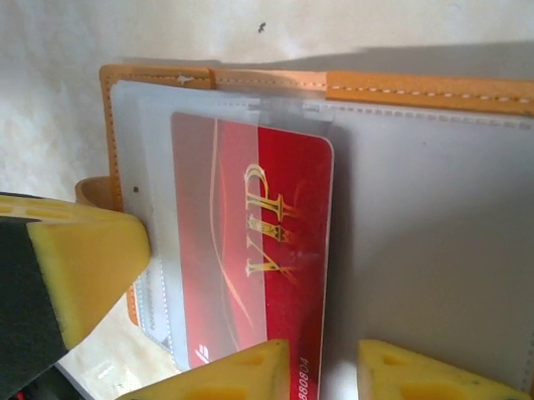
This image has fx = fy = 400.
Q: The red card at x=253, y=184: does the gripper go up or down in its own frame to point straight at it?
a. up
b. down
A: a.
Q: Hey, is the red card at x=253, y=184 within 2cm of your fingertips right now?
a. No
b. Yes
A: a.
